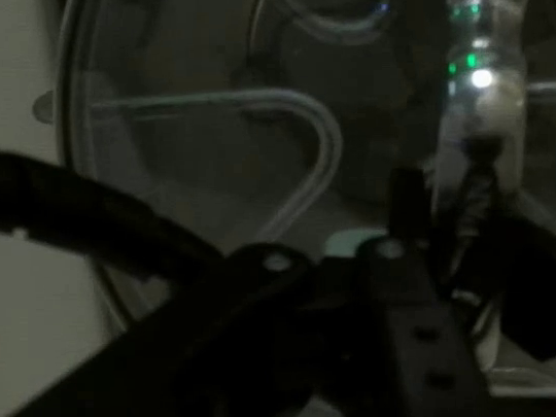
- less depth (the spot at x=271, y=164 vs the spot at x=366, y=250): the spot at x=366, y=250
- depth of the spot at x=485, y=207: 15.1 centimeters
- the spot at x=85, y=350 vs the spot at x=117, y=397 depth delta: 18.0 centimeters
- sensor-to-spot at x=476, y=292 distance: 14.5 centimeters
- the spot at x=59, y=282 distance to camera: 26.6 centimeters
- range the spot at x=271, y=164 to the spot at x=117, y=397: 13.3 centimeters
